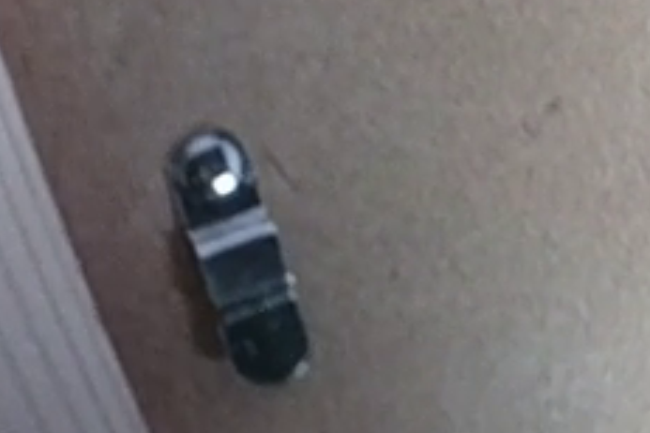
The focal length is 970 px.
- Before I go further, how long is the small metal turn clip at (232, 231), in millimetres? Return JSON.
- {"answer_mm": 27}
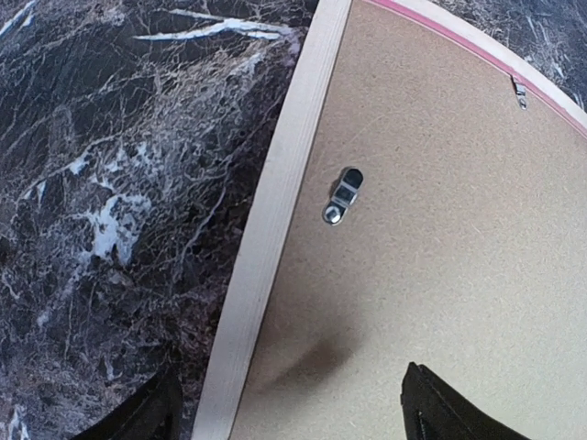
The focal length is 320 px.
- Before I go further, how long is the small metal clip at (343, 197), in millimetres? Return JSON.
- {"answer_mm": 25}
